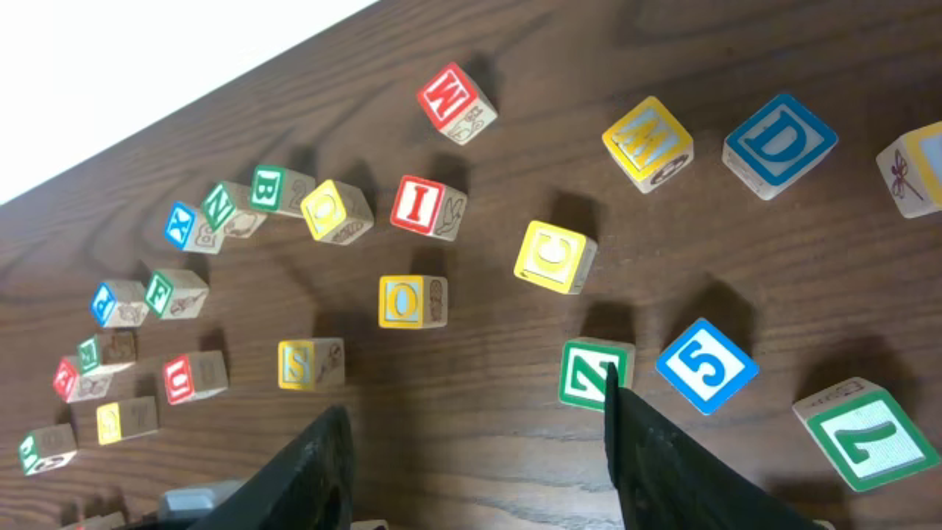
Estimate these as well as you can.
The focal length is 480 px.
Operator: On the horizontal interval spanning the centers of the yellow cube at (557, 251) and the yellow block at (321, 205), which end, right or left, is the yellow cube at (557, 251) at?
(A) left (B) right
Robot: B
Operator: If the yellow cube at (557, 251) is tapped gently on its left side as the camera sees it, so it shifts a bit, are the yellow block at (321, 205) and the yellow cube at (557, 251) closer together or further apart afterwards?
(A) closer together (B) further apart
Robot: B
